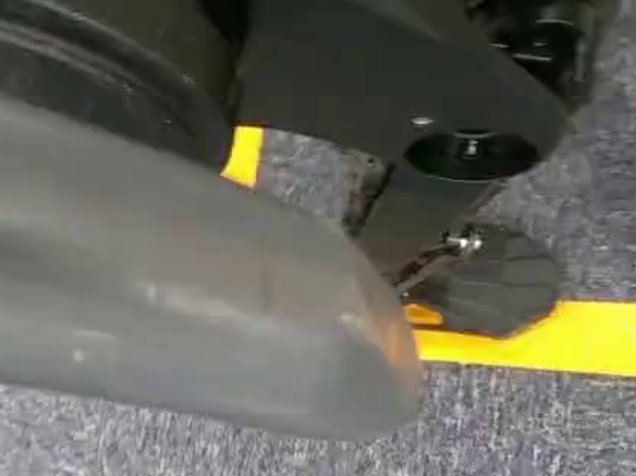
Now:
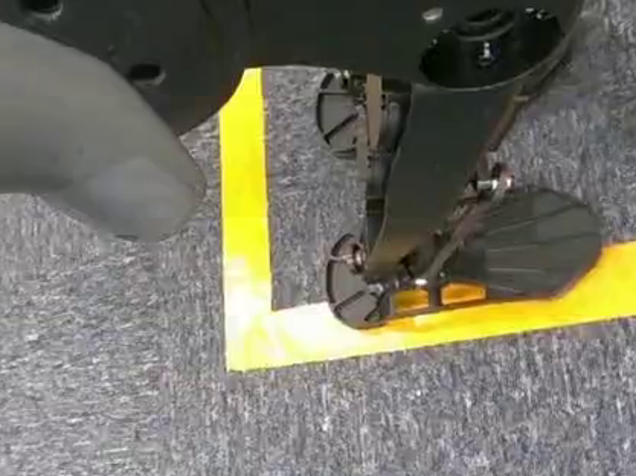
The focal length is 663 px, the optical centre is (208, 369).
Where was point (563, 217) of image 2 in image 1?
[529, 264]
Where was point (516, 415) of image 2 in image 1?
[443, 440]
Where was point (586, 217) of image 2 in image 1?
[550, 269]
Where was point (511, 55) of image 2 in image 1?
[493, 155]
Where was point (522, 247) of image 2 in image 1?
[484, 284]
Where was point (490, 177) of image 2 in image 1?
[460, 236]
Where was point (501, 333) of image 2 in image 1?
[447, 360]
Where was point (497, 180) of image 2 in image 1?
[466, 240]
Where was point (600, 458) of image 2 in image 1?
out of view
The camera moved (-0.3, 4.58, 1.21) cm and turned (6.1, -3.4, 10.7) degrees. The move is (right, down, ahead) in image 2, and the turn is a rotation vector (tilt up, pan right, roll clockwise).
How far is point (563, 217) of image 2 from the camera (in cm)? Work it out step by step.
Match in image 1: (529, 264)
Lens distortion: small
Corrected for the turn = (529, 264) rotated by (-6.1, 3.4, -10.7) degrees = (554, 271)
Parallax in y = 271 - 217 = 54 px
Pixels from centre = 271 - 369 = -98 px
Depth = (focal length · move down - pixels from centre · move ahead) / parallax = (663 · 4.58 - (-98) · 1.21) / 54 = (3036.54 - (-118.58)) / 54 = 3155.12 / 54 = 58.4 cm
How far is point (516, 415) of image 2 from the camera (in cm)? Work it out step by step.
Match in image 1: (443, 440)
Lens distortion: small
Corrected for the turn = (443, 440) rotated by (-6.1, 3.4, -10.7) degrees = (508, 464)
Parallax in y = 464 - 415 = 49 px
Pixels from centre = 464 - 369 = 95 px
Depth = (focal length · move down - pixels from centre · move ahead) / parallax = (663 · 4.58 - 95 · 1.21) / 49 = (3036.54 - 114.95) / 49 = 2921.59 / 49 = 59.6 cm
